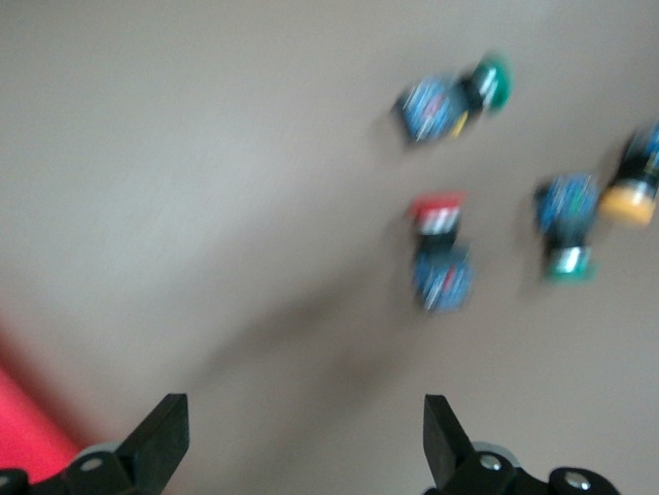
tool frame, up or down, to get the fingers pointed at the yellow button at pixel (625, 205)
up
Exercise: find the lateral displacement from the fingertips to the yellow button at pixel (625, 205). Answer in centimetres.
24.9cm right
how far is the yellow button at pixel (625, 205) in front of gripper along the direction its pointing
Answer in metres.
0.167m
